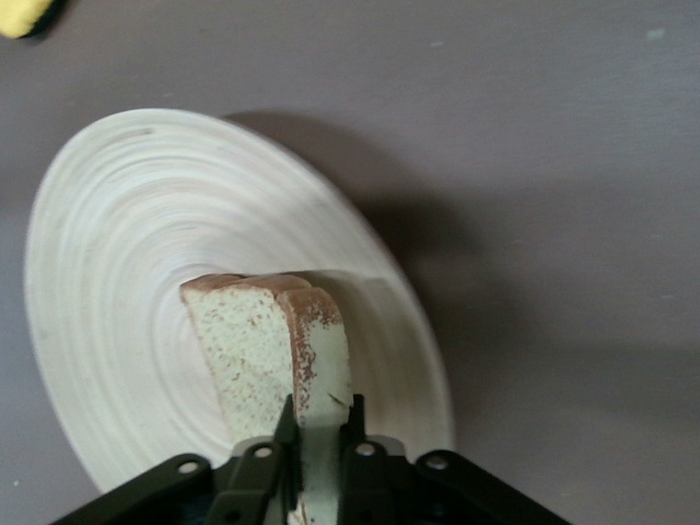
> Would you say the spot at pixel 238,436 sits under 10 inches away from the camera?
Yes
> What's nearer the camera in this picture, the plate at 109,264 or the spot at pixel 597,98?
The spot at pixel 597,98
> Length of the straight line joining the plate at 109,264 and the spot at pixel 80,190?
2.0 inches
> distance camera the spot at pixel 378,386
8.1 inches
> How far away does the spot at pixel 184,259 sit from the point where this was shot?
9.9 inches
